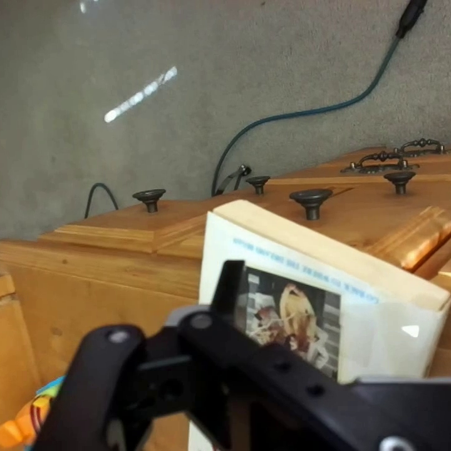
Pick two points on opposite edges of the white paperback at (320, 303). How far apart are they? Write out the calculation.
Physical size ~ 10.3 cm
Endpoints: (203, 252), (433, 352)
Size in pixels = sqrt((433 - 203)**2 + (352 - 252)**2) = 251 px
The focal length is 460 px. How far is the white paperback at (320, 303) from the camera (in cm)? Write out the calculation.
Depth = focal length * physical size / size in pixels = 460 * 10.3 / 251 = 18.9 cm
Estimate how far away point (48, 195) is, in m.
1.998
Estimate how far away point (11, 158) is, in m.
2.120
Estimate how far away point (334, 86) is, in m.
1.017
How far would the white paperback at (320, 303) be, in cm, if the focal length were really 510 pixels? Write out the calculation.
Depth = focal length * physical size / size in pixels = 510 * 10.3 / 251 = 20.9 cm
